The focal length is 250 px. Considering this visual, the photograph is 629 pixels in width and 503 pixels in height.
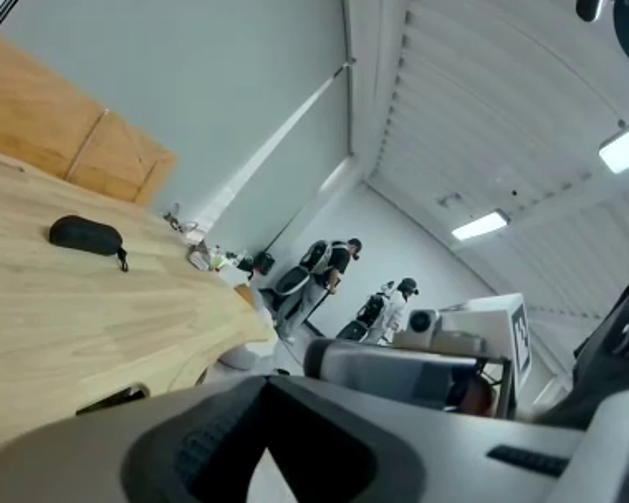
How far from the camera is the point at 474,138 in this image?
2185mm

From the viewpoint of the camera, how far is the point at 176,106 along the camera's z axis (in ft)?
3.152

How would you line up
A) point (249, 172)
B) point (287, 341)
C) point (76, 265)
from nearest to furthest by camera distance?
point (76, 265) < point (249, 172) < point (287, 341)

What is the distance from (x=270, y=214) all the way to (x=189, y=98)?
6.056ft

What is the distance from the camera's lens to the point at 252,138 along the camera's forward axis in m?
1.642

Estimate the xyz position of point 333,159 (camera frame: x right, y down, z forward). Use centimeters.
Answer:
(27.9, -123.5, 331.5)

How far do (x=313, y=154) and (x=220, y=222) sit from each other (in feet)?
4.298

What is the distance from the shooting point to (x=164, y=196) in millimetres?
1286

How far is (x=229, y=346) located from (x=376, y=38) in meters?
2.280

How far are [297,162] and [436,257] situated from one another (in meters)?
2.804

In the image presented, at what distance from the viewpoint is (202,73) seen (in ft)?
3.135

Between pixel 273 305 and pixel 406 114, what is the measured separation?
285.3 cm

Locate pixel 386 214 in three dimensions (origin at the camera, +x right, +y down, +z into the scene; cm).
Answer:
(118.5, -60.5, 412.6)

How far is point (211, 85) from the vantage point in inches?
41.20

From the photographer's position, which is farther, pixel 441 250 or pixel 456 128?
pixel 441 250

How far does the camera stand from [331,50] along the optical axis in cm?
165.1

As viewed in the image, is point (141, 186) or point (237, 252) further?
point (237, 252)

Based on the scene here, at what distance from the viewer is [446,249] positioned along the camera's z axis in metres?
4.049

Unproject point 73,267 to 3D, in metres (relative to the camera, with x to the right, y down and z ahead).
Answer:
(-0.429, 0.029, 0.323)

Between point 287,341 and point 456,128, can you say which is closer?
point 456,128

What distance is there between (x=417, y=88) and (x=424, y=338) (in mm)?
2685

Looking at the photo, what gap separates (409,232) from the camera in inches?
160.80

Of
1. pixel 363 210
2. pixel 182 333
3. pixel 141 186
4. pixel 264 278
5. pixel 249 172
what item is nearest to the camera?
pixel 182 333
